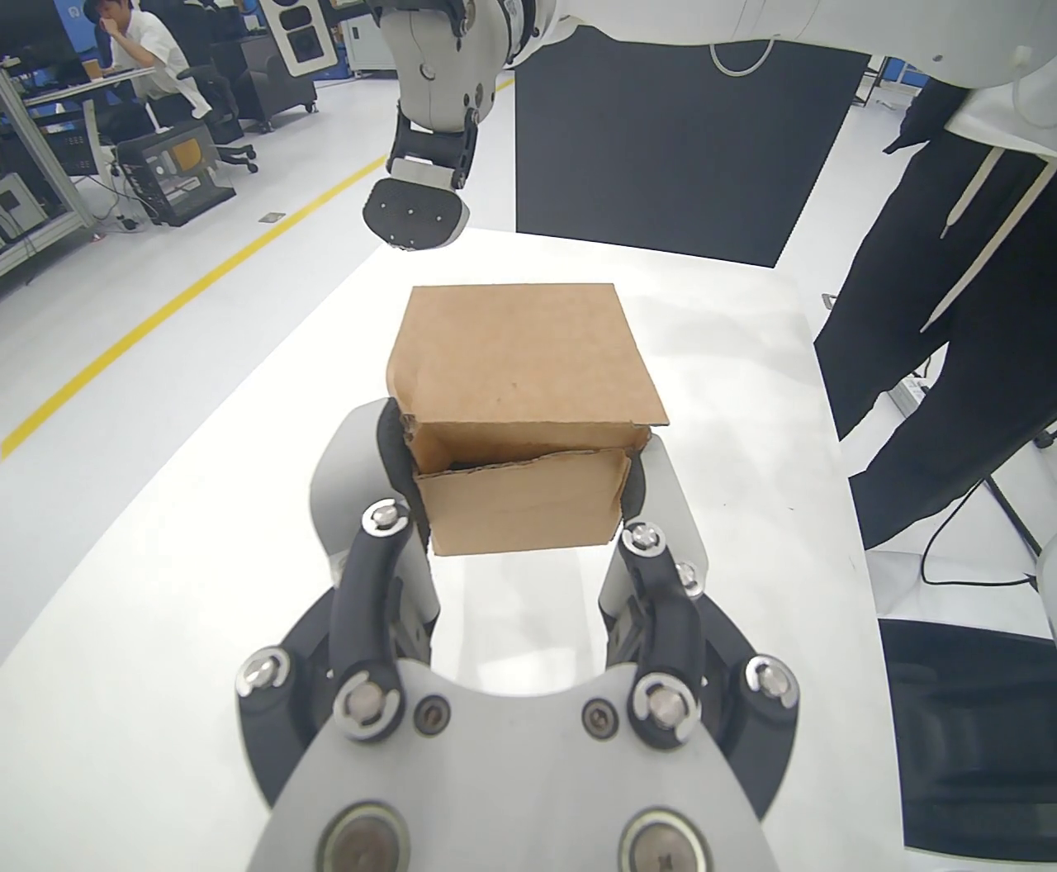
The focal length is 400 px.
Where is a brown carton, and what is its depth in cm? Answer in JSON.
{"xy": [526, 395], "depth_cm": 11.4}
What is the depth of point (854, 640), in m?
0.251
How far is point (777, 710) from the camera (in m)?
0.067
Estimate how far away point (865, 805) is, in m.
0.194
